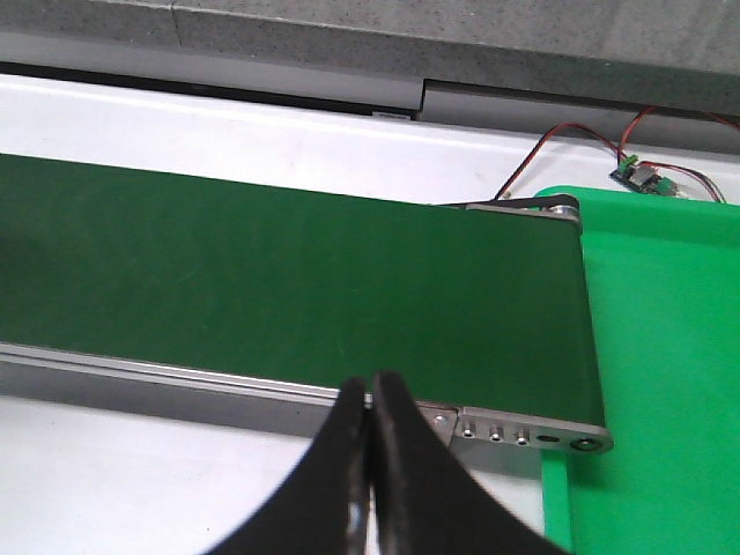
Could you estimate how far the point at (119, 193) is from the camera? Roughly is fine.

15 inches

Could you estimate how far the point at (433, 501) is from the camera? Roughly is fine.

3 inches

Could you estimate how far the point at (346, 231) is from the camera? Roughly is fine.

15 inches

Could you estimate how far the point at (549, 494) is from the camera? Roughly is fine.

13 inches

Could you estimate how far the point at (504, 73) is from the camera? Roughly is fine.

20 inches

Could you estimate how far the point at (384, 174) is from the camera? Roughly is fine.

20 inches

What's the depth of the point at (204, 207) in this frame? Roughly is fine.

15 inches

